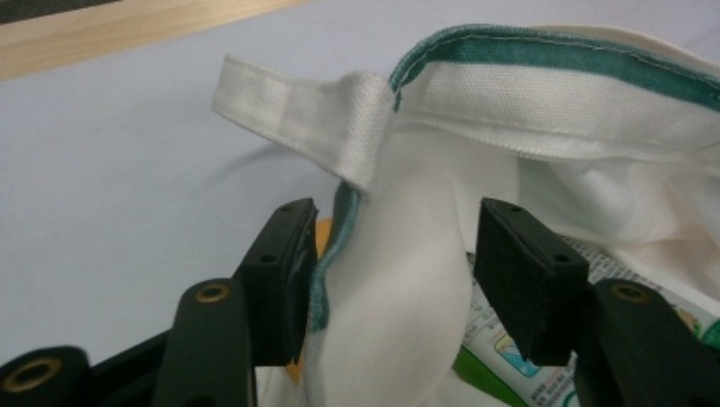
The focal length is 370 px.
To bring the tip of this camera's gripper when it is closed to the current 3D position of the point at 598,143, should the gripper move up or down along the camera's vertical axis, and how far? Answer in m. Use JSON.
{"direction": "up", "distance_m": 0.032}

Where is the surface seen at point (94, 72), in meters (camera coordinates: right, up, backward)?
(-0.181, 0.090, -0.248)

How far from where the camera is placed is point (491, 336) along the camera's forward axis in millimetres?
172

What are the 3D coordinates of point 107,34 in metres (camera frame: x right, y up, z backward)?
(-0.196, 0.131, -0.284)

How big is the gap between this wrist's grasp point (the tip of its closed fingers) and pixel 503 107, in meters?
0.066

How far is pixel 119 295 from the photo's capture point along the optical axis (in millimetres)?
193

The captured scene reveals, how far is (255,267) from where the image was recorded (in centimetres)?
7.2

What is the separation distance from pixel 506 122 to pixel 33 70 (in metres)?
0.317

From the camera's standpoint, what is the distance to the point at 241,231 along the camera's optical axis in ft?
0.715

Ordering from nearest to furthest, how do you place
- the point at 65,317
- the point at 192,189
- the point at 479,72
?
1. the point at 479,72
2. the point at 65,317
3. the point at 192,189

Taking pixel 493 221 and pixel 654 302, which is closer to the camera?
pixel 654 302

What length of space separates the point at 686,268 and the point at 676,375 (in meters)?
0.249

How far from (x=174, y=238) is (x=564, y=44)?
210 mm

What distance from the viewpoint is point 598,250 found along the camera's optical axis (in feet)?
0.669

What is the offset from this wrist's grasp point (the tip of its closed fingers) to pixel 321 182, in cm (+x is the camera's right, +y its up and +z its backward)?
(-3.4, 2.1, -12.6)

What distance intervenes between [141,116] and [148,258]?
9.8 cm

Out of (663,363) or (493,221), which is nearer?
(663,363)

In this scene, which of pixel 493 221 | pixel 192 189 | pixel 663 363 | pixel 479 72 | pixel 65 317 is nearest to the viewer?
pixel 663 363

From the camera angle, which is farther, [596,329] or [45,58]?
[45,58]

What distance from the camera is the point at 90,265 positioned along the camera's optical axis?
19.7 centimetres

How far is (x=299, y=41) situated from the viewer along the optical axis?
287 millimetres

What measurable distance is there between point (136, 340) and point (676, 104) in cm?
26.5

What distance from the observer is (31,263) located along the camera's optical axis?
19.3cm

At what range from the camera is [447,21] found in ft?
1.063

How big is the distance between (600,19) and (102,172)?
454 millimetres

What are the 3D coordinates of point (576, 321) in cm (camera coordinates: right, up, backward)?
(4.4, -2.4, -7.4)

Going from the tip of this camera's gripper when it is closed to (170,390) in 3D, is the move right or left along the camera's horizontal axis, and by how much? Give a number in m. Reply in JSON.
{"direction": "left", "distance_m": 0.035}
